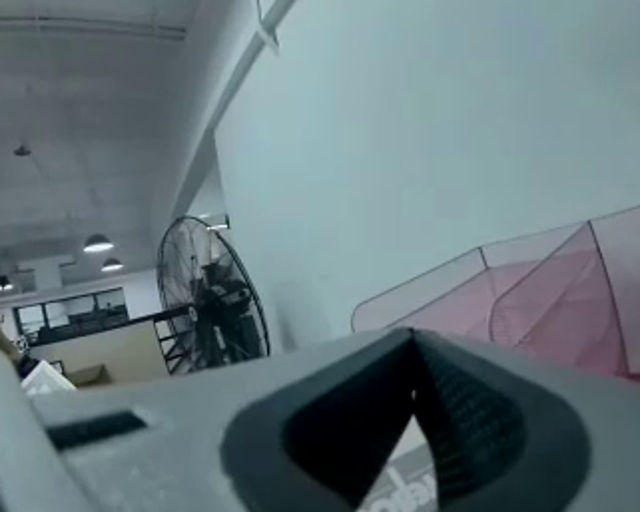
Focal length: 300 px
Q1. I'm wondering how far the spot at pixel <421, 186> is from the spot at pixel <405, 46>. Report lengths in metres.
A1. around 0.348 metres

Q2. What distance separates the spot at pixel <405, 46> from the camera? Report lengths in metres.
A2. around 0.586 metres

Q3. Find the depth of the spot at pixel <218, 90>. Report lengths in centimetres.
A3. around 161.1 centimetres

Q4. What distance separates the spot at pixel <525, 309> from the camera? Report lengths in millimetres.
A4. around 221 millimetres

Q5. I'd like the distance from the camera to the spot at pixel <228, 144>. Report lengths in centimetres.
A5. around 176.7 centimetres

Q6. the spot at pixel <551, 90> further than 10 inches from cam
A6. yes

